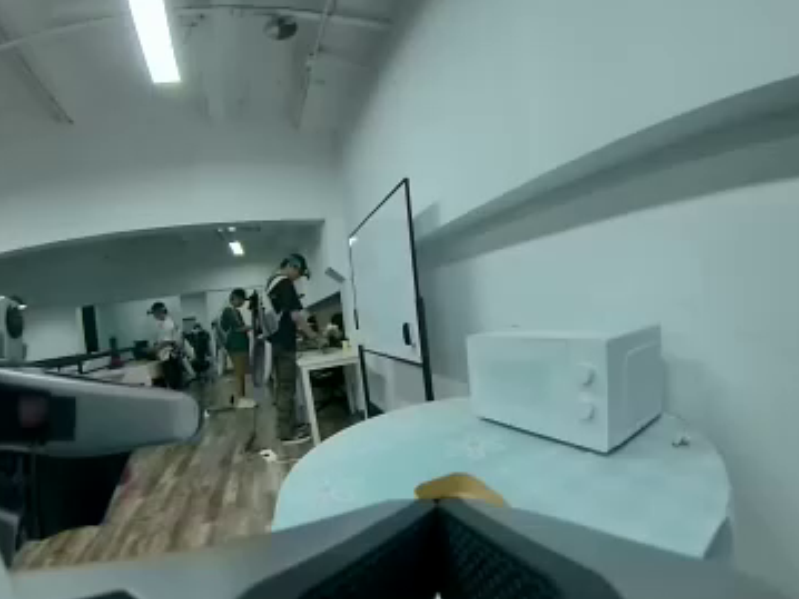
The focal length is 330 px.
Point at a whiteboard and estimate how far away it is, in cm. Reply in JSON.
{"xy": [383, 241], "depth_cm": 182.7}
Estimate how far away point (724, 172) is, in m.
0.621
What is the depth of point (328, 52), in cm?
198.0
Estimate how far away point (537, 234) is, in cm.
123.7
